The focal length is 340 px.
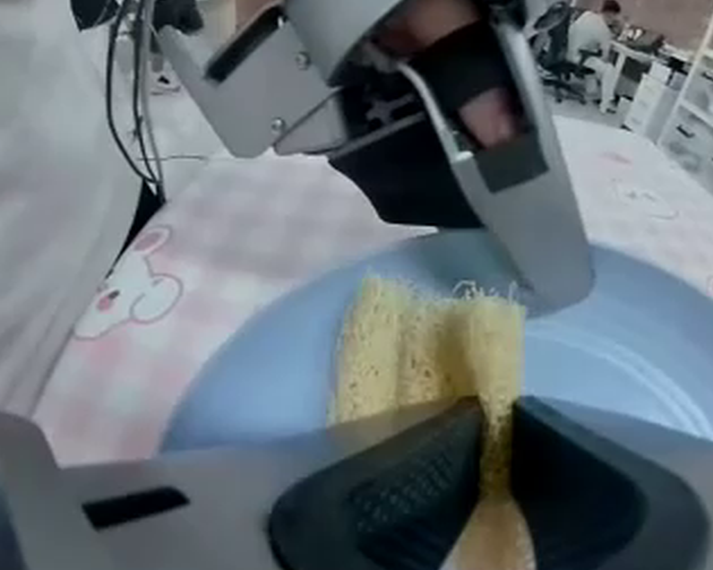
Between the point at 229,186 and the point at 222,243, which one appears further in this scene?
the point at 229,186

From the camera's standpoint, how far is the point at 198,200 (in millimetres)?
290

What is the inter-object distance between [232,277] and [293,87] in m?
0.154

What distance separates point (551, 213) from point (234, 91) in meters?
0.114

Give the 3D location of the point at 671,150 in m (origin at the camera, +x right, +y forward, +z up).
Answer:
(2.158, 1.570, 0.941)

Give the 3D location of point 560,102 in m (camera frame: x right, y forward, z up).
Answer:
(1.895, 2.621, 1.821)

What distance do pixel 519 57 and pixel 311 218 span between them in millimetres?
215

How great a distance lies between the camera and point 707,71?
111.1 centimetres

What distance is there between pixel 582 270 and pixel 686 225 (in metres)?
0.302

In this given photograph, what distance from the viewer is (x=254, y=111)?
11.3 centimetres

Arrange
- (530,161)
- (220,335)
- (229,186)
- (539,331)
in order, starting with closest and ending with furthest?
(530,161) → (539,331) → (220,335) → (229,186)

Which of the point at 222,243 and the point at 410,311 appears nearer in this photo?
the point at 410,311

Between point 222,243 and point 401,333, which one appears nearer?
point 401,333

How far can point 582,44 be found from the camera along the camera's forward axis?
224.5cm

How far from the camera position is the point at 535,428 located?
0.273 ft

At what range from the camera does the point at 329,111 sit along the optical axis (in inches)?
4.25

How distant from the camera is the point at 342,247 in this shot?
249 mm

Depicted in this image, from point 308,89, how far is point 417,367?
98 millimetres

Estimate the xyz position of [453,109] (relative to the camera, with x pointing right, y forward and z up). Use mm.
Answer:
(26, 89, 52)

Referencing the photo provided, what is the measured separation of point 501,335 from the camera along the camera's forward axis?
98mm

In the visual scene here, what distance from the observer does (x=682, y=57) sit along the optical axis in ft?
4.876

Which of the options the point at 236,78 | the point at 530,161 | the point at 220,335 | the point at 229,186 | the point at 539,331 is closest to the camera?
the point at 530,161

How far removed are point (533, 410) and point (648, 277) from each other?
0.256 feet
